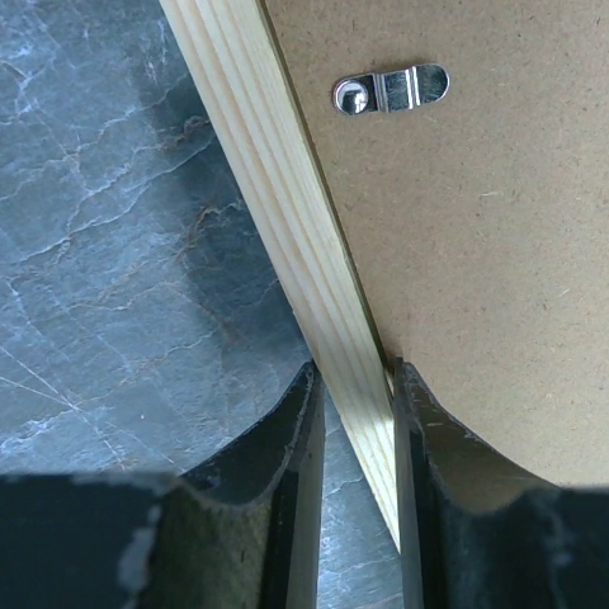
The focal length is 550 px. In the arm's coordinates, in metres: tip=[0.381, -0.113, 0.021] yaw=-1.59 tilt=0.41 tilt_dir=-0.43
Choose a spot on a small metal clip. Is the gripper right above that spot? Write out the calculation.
Small metal clip: pixel (388, 91)
Where the gripper would land: (360, 369)
Error right in the image ~ 0.007 m
Error up in the image ~ 0.071 m
Image right, in the arm's axes = (cos(yaw), sin(yaw)) = (cos(-1.59), sin(-1.59)) = (-0.019, -1.000)
Image up, in the arm's axes = (-sin(yaw), cos(yaw)) = (1.000, -0.019)
Move = error right * image right + error up * image up = 0.007 * (-0.019, -1.000) + 0.071 * (1.000, -0.019) = (0.071, -0.008) m
Goal = tip + move = (0.381, -0.113) + (0.071, -0.008) = (0.452, -0.121) m
Length of the move = sqrt(0.071**2 + (-0.008)**2) = 0.071 m
Lined up (within 0.02 m)? 0.071 >= 0.02, so no
